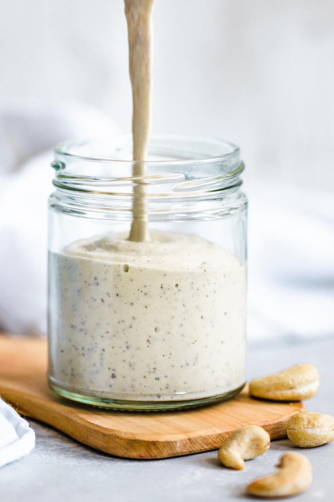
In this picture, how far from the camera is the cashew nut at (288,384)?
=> 14.0 inches
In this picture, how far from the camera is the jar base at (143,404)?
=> 13.3 inches
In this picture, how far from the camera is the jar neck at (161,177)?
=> 13.2 inches
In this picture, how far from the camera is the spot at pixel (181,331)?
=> 13.2 inches
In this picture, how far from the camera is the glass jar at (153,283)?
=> 13.0 inches
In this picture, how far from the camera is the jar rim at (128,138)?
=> 15.6 inches
